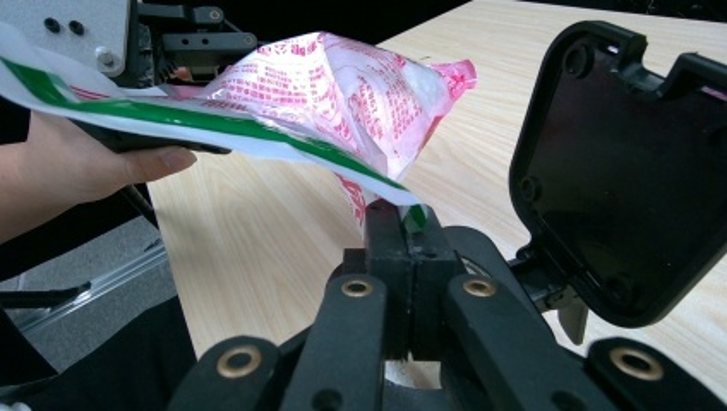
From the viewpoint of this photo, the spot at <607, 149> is 10.7 centimetres away.
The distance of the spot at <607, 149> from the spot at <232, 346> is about 11.0 centimetres.
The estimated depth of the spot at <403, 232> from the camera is 9.5 centimetres.
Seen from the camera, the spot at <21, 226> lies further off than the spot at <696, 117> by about 18.0 centimetres.
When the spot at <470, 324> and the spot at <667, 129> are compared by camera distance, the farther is the spot at <667, 129>.
